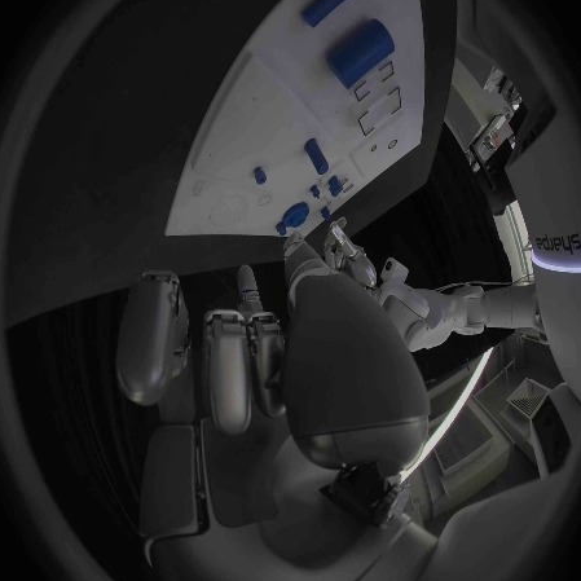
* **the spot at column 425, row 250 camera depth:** 118.7 cm
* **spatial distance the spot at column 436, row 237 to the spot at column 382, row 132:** 147.7 cm
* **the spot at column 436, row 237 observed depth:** 117.1 cm
